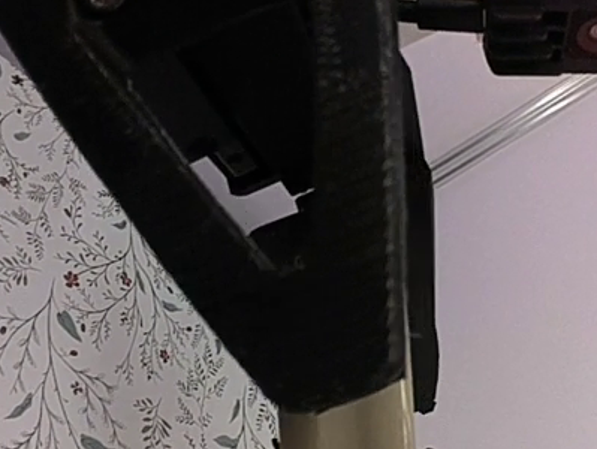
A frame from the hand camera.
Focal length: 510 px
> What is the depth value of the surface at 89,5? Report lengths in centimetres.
about 6.6cm
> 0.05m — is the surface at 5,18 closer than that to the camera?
no
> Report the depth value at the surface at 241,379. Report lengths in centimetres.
about 60.2cm
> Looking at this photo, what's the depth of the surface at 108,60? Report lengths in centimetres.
about 6.5cm
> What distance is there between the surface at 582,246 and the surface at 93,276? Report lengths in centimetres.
about 62.3cm
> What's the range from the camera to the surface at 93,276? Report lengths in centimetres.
about 48.9cm
